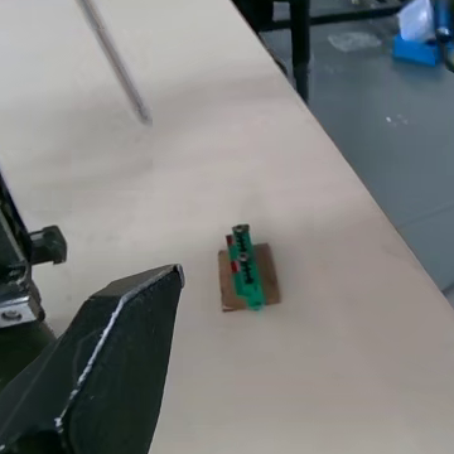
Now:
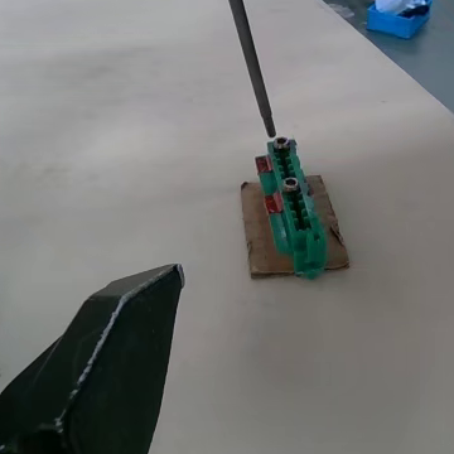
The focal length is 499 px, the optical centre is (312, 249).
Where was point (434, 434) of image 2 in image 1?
[306, 404]
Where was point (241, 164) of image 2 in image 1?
[223, 234]
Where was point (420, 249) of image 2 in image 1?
[325, 296]
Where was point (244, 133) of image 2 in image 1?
[228, 210]
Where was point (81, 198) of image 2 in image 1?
[122, 256]
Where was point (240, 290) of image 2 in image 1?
[214, 322]
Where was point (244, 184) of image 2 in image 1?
[220, 251]
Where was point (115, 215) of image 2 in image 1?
[142, 267]
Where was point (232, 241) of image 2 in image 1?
[211, 287]
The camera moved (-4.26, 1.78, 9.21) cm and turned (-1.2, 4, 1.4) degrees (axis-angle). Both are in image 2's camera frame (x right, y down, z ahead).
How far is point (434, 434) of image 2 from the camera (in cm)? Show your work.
In image 1: (306, 404)
Lens distortion: small
With the camera's turn undone = (306, 404) rotated by (1.2, -4, -1.4) degrees = (275, 394)
Parallax in x = 275 - 434 = -159 px
Pixels from centre = 275 - 312 = -37 px
Depth = (focal length * move right - pixels from centre * move ahead) / parallax = (499 * (-4.26) - (-37) * 9.21) / (-159) = (-2125.74 - (-340.77)) / (-159) = -1784.97 / (-159) = 11.2 cm
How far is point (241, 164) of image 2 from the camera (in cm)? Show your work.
In image 1: (223, 234)
Lens distortion: small
With the camera's turn undone = (223, 234) rotated by (1.2, -4, -1.4) degrees = (186, 226)
Parallax in y = 226 - 164 = 62 px
Pixels from centre = 226 - 249 = -23 px
Depth = (focal length * move down - pixels from centre * move ahead) / parallax = (499 * 1.78 - (-23) * 9.21) / 62 = (888.22 - (-211.83)) / 62 = 1100.05 / 62 = 17.7 cm
